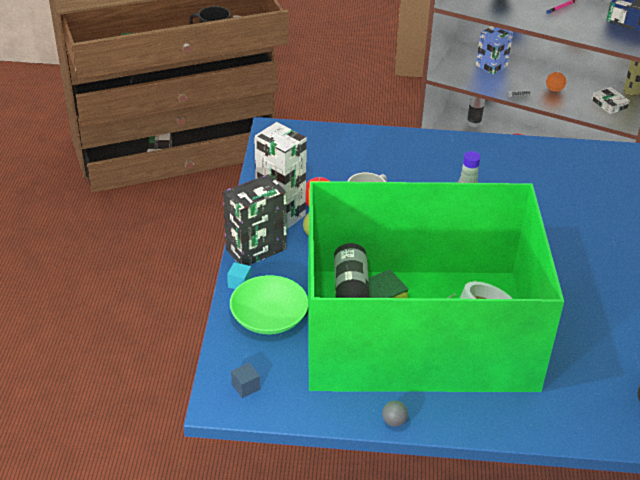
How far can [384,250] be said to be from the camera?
1.965 meters

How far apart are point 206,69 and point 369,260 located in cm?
156.0

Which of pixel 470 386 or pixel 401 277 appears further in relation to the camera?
pixel 401 277

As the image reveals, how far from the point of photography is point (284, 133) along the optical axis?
2004 mm

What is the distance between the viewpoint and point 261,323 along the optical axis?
74.43 inches

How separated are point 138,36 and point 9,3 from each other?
3.368 feet

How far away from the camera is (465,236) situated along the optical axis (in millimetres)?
1944

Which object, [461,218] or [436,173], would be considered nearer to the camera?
[461,218]

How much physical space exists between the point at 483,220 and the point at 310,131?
22.73 inches

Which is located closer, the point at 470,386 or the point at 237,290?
the point at 470,386

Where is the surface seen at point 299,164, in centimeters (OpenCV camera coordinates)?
(-4.0, -14.7, 202.1)

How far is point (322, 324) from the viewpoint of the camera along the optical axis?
1.671 m

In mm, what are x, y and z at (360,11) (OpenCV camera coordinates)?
(162, -911, 4145)

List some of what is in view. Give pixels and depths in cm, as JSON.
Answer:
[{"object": "bottle", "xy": [351, 271], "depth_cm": 186.6}]

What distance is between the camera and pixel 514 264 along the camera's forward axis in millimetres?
1993

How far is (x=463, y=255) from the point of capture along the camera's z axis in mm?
1976

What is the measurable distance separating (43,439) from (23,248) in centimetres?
71.9

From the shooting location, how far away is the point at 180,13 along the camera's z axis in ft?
10.201
